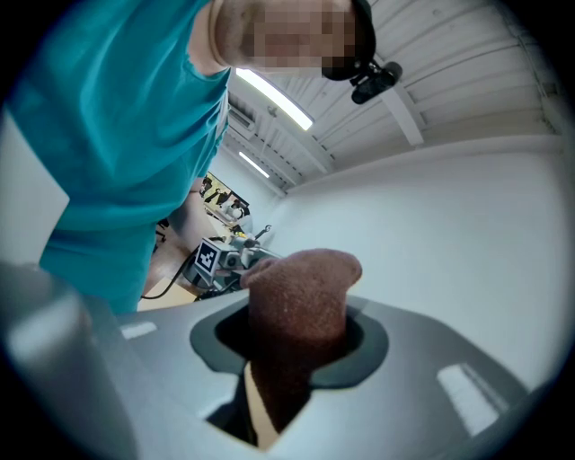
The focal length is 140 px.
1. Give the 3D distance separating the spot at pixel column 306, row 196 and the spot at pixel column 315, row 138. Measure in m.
My estimate is 1.12 meters.
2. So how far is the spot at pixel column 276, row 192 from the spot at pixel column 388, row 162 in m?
It comes to 3.54 meters.
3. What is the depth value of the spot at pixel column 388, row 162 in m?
Around 1.19 meters.
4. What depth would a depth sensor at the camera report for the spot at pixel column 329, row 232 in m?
I'd estimate 1.50 meters.
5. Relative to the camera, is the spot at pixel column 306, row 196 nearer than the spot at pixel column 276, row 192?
yes
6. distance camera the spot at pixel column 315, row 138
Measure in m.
It's 2.14 meters away.
